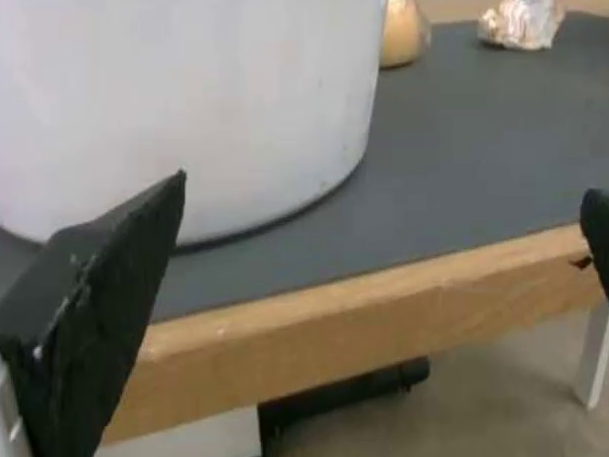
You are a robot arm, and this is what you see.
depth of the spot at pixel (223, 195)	17.1 cm
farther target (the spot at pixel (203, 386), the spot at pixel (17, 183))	The spot at pixel (17, 183)
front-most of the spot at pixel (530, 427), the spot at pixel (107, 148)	The spot at pixel (107, 148)
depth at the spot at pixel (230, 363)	15.2 cm
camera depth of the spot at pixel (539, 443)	112.0 cm
